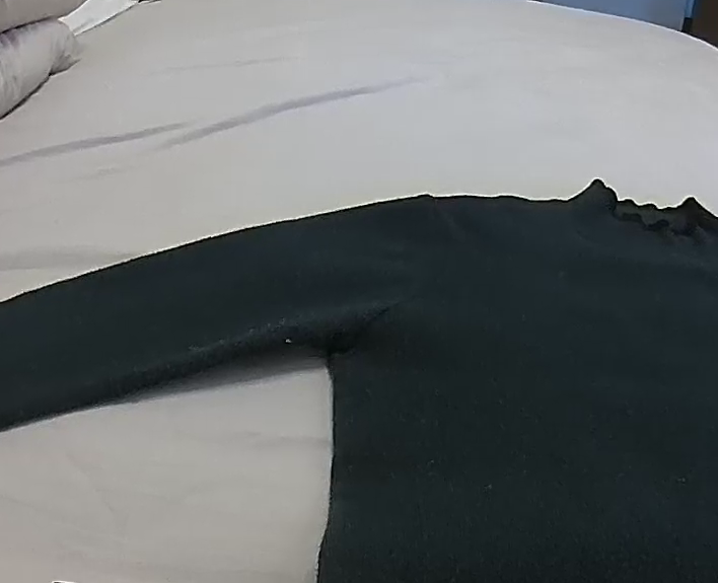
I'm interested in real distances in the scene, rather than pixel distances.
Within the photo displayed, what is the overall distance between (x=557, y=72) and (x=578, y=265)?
61.9 centimetres

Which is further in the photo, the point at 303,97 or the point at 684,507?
the point at 303,97

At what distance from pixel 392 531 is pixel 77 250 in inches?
14.39

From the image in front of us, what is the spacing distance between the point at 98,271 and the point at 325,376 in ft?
0.631

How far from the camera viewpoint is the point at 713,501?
0.872 feet

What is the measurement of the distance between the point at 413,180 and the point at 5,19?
25.50 inches

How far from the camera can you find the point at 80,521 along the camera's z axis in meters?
0.259

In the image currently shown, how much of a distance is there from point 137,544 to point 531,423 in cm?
20.0

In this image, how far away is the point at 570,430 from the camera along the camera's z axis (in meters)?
0.302

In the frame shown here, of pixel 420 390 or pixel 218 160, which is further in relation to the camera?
pixel 218 160

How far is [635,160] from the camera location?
2.190ft

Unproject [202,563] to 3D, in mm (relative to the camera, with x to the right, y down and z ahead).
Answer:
(-68, 114, 244)

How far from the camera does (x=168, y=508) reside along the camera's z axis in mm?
267

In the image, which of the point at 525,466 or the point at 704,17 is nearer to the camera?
the point at 525,466

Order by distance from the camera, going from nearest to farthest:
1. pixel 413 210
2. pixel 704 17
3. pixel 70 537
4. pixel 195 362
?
pixel 70 537 → pixel 195 362 → pixel 413 210 → pixel 704 17

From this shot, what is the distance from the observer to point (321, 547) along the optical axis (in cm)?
24.0

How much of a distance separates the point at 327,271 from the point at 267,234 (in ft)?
0.222

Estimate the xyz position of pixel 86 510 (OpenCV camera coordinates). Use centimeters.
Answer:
(-13.0, 9.9, 26.5)

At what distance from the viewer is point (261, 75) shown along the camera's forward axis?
84.4 cm

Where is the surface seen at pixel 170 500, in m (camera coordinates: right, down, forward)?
(-0.088, 0.094, 0.271)

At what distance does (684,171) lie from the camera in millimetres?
661

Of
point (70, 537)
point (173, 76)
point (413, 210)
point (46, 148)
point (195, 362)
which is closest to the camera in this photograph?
point (70, 537)

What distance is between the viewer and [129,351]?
34.3cm
